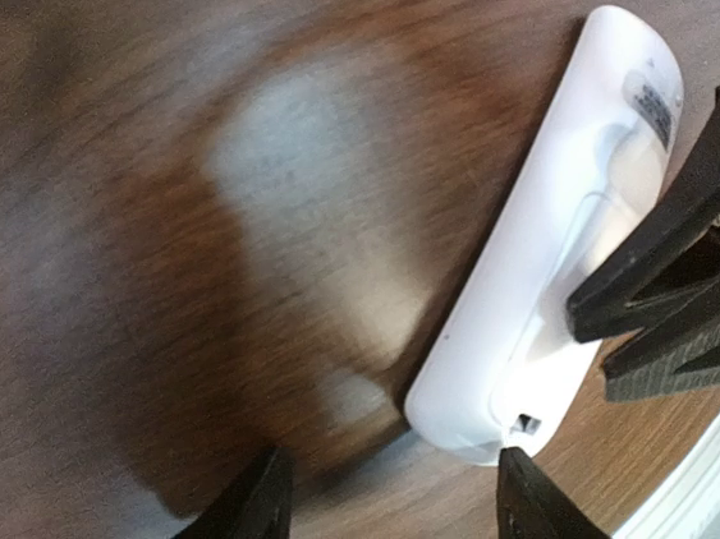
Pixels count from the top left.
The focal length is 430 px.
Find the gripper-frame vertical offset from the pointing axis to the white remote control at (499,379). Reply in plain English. For the arm to point straight at the white remote control at (499,379), its up/down shift in gripper coordinates is 2.1cm up.
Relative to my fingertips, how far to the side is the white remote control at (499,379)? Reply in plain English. The lateral shift required before the jaws line up with the white remote control at (499,379) is 2.4cm to the right.
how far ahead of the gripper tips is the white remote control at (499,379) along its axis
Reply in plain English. Moving straight along its axis, the tool tip reaches the level of the white remote control at (499,379) after 0.9cm.
